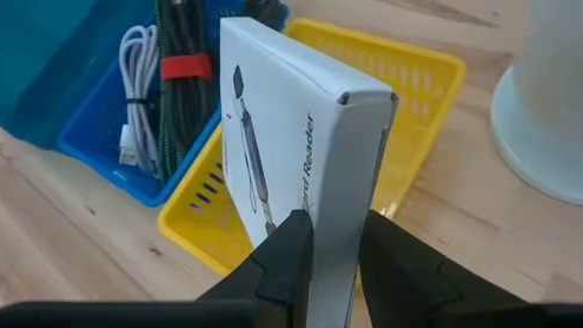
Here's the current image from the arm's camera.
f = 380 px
> Compute the depth of the surface at column 21, row 56 in camera coordinates. (in m) A rough figure will do.
~0.40 m
> Compute the depth of the surface at column 284, row 165 in camera coordinates. (in m) A rough figure will do.
~0.12 m
> Compute the depth of the surface at column 123, row 105 in camera coordinates. (in m) A rough figure will do.
~0.29 m
> Compute the depth of the surface at column 5, row 57 in camera coordinates. (in m) A rough figure will do.
~0.38 m
> Compute the depth of the surface at column 174, row 258 in camera coordinates. (in m) A rough figure will do.
~0.27 m
